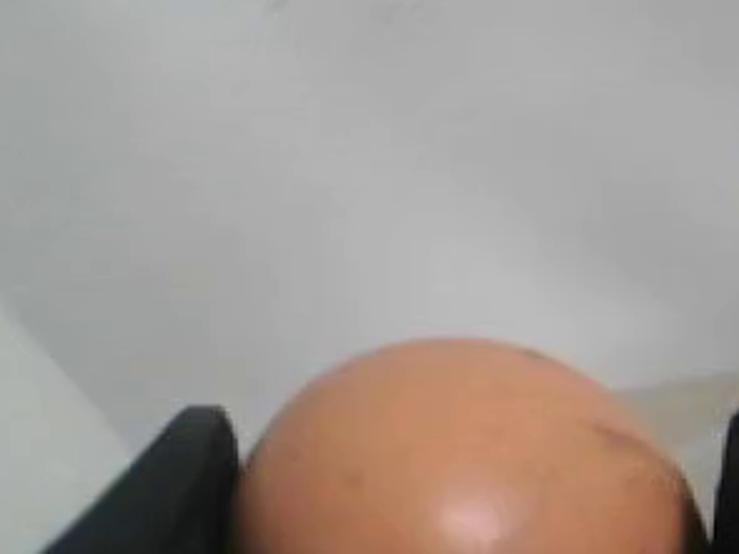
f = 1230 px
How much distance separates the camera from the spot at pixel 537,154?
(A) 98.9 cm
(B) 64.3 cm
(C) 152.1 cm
B
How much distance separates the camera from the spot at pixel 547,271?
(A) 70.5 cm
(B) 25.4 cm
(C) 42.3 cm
A
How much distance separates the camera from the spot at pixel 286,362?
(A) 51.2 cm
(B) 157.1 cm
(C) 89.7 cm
C
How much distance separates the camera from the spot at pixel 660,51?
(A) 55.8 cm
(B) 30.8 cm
A
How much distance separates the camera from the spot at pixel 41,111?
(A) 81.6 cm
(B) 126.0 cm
A
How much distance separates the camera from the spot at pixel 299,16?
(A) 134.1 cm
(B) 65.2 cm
B
